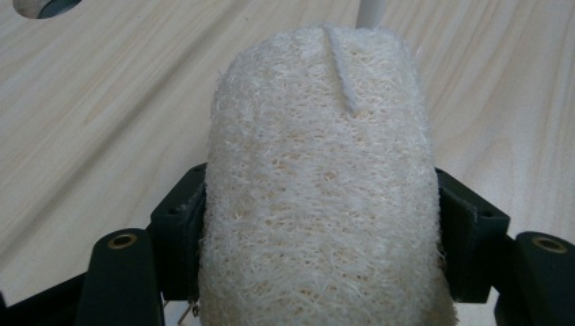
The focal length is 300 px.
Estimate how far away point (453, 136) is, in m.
0.14
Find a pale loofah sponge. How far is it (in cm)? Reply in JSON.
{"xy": [319, 177], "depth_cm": 5.3}
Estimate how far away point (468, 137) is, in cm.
14.2
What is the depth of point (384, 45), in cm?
6.2
